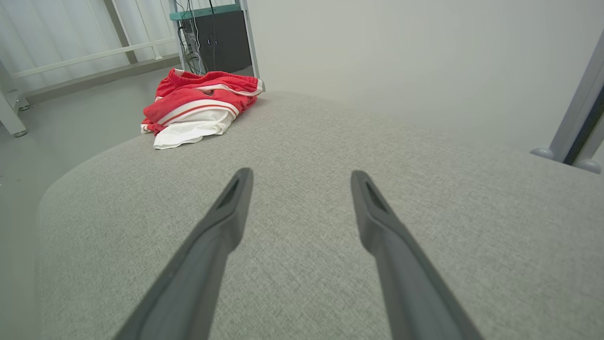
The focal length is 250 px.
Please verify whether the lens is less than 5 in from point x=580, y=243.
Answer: No.
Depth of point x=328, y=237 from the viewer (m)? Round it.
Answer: 0.21 m.
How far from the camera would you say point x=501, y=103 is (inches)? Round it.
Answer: 20 in.
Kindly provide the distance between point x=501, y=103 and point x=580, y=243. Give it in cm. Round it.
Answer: 44 cm.
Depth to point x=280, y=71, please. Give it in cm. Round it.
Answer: 98 cm.
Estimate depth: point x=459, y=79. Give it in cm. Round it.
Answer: 55 cm.
